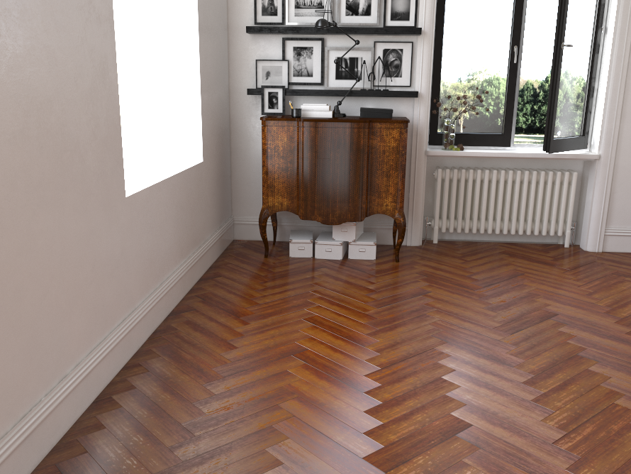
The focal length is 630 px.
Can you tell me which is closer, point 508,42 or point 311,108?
point 311,108

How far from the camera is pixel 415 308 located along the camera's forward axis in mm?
4305

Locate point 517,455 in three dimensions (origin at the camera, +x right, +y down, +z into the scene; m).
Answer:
(0.84, 0.91, 2.59)

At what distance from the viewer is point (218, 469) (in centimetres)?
247

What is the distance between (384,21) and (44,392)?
168 inches

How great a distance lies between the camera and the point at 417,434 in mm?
2735

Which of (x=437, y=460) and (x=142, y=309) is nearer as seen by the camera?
(x=437, y=460)

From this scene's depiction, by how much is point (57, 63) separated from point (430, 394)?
2262 millimetres

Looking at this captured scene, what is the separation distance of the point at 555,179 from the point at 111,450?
15.7 feet

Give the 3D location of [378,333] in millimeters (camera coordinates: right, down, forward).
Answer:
(392, 594, 3865)

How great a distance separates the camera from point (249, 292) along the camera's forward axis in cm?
459

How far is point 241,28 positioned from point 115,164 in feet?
9.50

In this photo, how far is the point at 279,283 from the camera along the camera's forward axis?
189 inches

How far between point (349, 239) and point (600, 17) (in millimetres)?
2964

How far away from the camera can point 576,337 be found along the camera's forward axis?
3836 millimetres

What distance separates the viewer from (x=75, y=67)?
9.08ft

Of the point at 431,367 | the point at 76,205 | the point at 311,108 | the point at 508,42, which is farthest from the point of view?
the point at 508,42

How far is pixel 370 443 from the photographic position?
266 cm

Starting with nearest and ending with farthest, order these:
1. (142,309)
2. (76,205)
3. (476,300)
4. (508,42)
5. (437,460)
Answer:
(437,460) → (76,205) → (142,309) → (476,300) → (508,42)

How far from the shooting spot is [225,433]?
2.72 metres

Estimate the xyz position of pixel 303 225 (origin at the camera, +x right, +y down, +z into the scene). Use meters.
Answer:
(-0.11, -0.11, 6.04)

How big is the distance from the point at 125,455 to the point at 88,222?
1070mm

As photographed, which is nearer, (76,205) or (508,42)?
(76,205)
